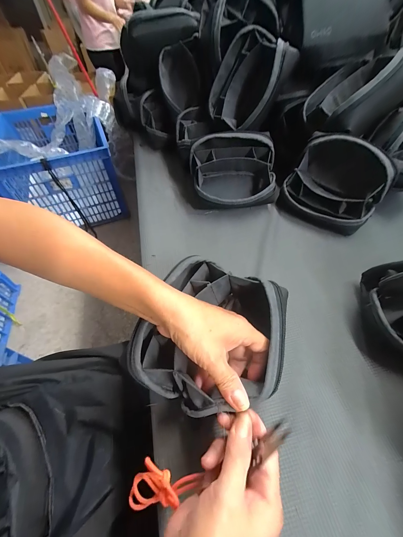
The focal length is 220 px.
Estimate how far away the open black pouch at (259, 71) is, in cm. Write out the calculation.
Endpoints: (265, 30), (214, 121)
Actual size ≈ 20.6 cm
Size in pixels = sqrt((265 - 214)^2 + (121 - 30)^2) = 104 px
Depth = focal length * actual size / size in pixels = 220 * 20.6 / 104 = 43.6 cm
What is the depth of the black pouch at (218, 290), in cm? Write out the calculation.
Endpoints: (196, 255), (196, 418)
Actual size ≈ 18.1 cm
Size in pixels = 418 - 255 = 163 px
Depth = focal length * actual size / size in pixels = 220 * 18.1 / 163 = 24.4 cm
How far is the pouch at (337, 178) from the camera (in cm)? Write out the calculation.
Endpoints: (364, 140), (313, 223)
Actual size ≈ 18.0 cm
Size in pixels = sqrt((364 - 313)^2 + (223 - 140)^2) = 97 px
Depth = focal length * actual size / size in pixels = 220 * 18.0 / 97 = 40.8 cm
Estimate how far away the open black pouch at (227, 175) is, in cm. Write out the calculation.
Endpoints: (189, 168), (273, 168)
Actual size ≈ 16.3 cm
Size in pixels = 273 - 189 = 84 px
Depth = focal length * actual size / size in pixels = 220 * 16.3 / 84 = 42.7 cm
